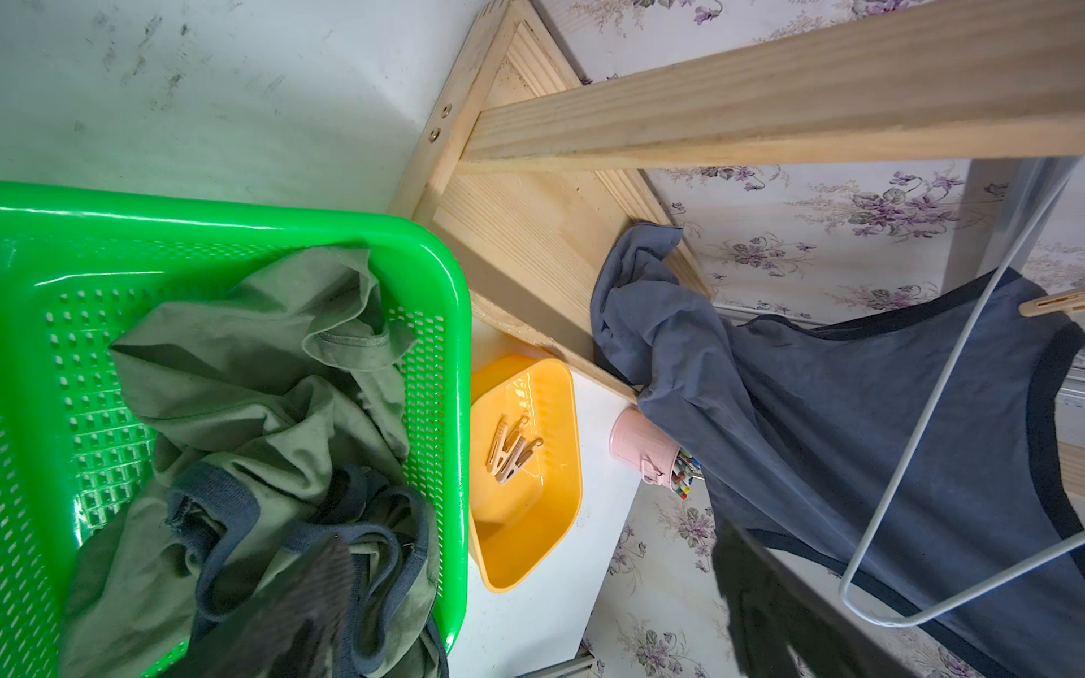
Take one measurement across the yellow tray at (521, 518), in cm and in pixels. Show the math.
Actual size ≈ 25.6 cm
Edge pixels: (523, 578), (528, 357)
Size in the image = √((528 − 523)² + (578 − 357)²) = 221 px
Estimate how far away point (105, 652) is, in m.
0.231
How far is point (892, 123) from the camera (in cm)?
12.6
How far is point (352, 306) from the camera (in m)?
0.236
